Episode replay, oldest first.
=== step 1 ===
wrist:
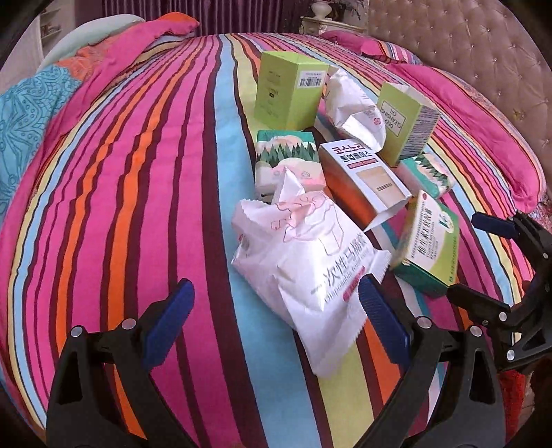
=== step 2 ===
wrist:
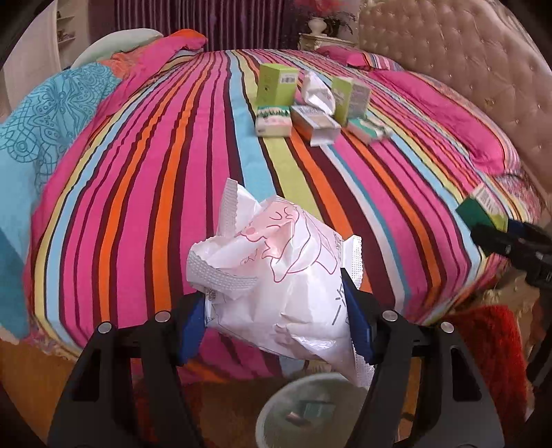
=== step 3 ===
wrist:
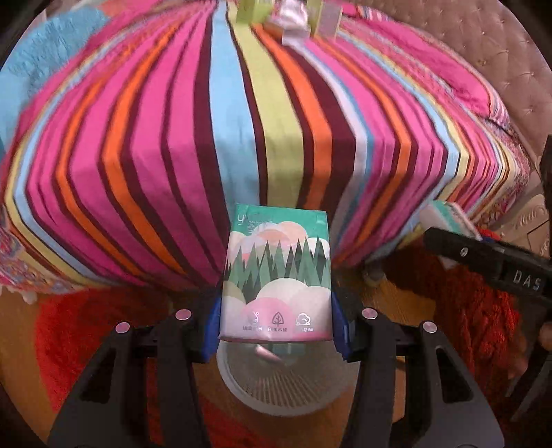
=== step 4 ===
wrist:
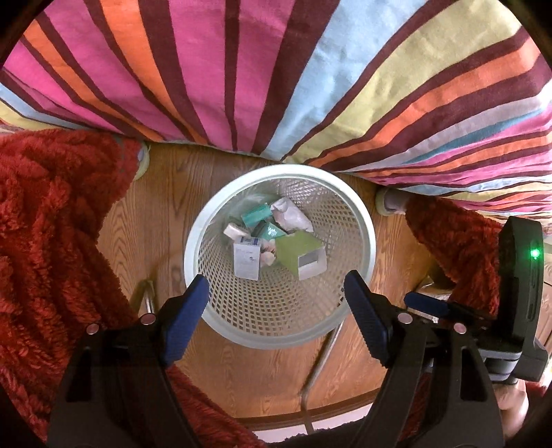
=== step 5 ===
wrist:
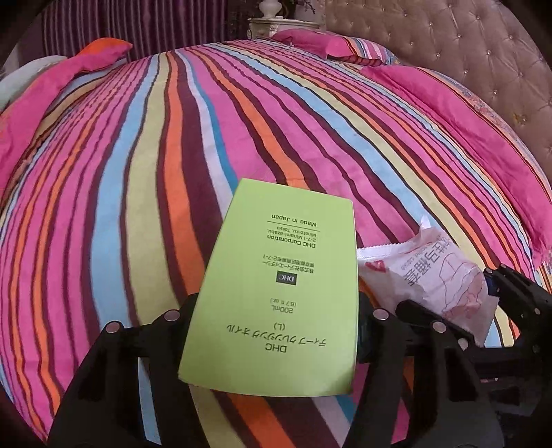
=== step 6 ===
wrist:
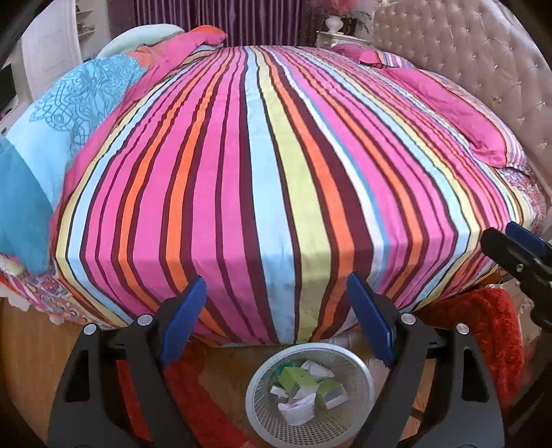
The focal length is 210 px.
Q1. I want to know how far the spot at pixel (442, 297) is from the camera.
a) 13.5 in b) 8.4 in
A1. a)

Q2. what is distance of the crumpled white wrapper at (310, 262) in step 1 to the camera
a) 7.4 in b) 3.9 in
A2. b)

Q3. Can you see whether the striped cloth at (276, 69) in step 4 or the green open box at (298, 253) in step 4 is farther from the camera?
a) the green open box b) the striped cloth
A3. a)

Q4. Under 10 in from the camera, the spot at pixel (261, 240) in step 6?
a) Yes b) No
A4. a)

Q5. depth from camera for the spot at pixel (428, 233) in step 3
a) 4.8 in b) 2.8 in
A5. a)

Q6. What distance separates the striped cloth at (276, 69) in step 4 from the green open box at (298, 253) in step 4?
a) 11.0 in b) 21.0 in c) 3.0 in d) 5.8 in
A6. a)

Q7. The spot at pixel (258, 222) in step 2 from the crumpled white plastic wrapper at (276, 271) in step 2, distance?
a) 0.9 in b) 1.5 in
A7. a)

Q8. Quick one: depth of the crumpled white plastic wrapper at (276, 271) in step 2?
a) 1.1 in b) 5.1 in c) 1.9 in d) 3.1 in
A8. d)

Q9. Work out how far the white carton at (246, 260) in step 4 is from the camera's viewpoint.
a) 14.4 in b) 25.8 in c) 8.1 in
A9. a)

